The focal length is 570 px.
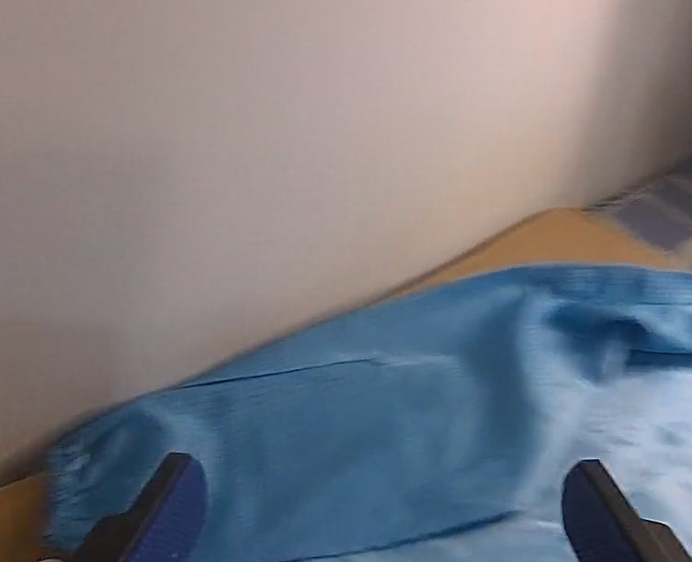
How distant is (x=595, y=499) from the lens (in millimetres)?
93

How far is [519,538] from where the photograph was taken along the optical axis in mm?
319

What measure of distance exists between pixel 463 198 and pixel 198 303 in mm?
249

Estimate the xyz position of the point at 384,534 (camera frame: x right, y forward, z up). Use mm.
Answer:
(22, 329, -157)

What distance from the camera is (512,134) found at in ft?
1.59

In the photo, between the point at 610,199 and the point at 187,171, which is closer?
the point at 187,171

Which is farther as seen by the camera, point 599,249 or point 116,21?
point 599,249

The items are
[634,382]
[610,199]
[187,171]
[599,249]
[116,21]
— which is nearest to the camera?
[116,21]

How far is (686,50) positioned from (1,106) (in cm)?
75.2

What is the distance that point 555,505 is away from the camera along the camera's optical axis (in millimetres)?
334

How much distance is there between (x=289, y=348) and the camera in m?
0.42

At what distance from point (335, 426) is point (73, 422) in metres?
0.18

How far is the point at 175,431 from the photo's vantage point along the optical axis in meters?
0.36

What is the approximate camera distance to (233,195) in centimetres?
33.7

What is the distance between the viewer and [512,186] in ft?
1.74

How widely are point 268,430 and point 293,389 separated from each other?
0.04 metres

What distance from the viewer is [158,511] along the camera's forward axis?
0.09 m

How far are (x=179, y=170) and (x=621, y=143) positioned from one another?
21.57 inches

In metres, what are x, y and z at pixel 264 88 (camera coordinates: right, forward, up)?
(-0.047, 0.309, 0.108)

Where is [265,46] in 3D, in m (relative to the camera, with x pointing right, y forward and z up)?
(-0.046, 0.294, 0.128)

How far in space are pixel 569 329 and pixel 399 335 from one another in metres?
0.14

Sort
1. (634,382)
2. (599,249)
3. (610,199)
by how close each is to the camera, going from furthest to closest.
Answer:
(610,199)
(599,249)
(634,382)

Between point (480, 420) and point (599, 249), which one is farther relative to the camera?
point (599, 249)
